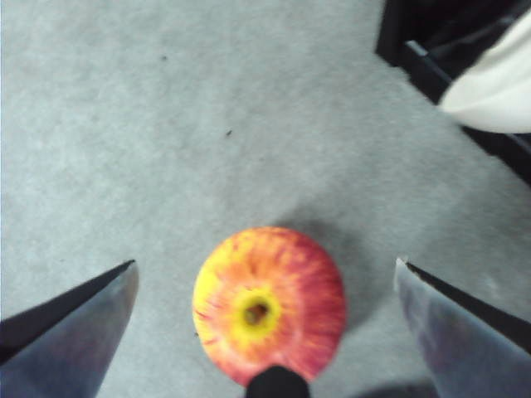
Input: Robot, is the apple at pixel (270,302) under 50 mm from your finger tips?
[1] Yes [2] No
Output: [1] Yes
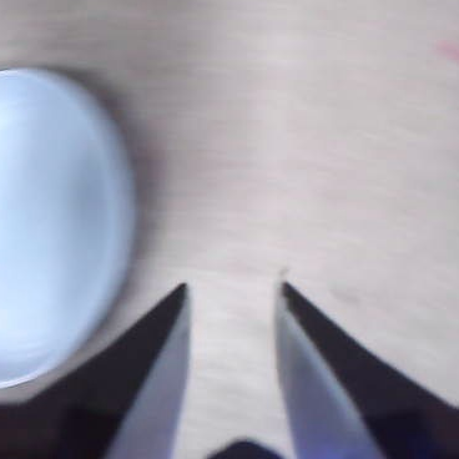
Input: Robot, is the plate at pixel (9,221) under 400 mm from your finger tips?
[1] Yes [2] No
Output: [1] Yes
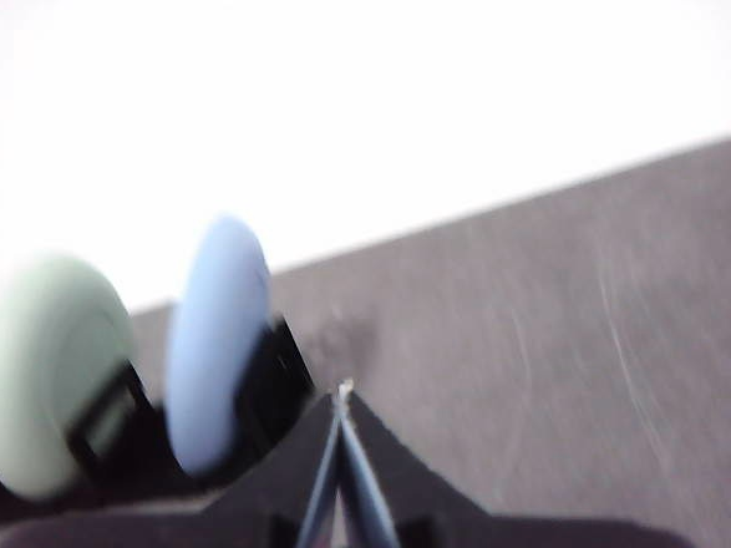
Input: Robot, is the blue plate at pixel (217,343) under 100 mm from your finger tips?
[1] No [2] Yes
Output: [1] No
